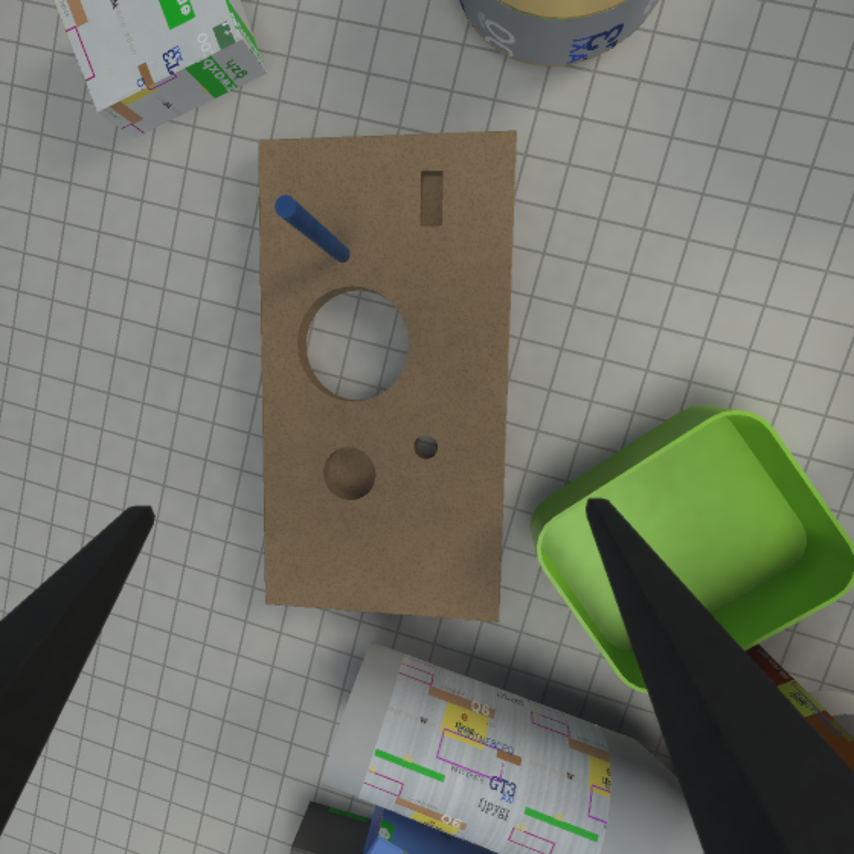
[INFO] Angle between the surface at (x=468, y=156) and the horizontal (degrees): 0
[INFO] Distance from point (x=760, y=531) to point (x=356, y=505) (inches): 6.7
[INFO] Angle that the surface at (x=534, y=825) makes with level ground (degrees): 8
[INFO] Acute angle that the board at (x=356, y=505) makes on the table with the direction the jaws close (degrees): 88
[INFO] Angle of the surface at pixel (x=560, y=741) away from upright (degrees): 19
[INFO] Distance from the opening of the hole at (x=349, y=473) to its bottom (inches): 0.3
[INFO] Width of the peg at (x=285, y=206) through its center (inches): 0.3
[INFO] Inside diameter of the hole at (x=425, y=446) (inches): 0.4
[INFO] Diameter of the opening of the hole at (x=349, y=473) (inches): 0.9
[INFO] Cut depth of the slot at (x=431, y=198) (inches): 0.2
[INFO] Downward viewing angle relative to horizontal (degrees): 81
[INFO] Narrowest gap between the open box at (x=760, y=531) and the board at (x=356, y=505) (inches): 0.5
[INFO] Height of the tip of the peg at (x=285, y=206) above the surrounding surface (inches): 2.3
